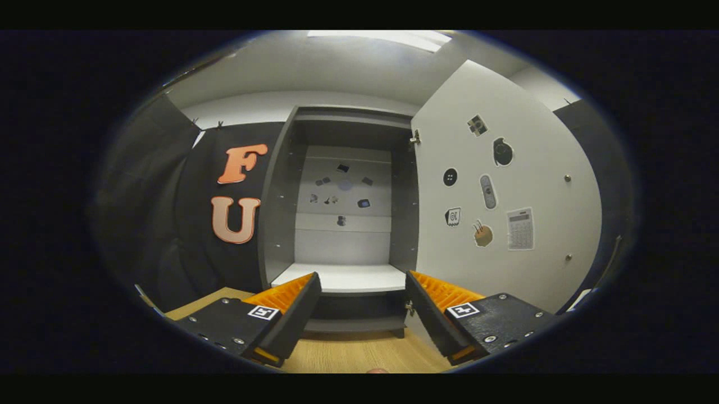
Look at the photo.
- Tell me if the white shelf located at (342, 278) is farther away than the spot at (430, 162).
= Yes
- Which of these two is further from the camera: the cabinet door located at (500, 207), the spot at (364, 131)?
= spot at (364, 131)
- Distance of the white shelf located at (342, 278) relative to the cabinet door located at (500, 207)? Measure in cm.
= 48.7
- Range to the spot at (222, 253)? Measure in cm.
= 75.7
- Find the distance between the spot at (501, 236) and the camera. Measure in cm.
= 17.2
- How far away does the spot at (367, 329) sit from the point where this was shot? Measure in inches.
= 17.7
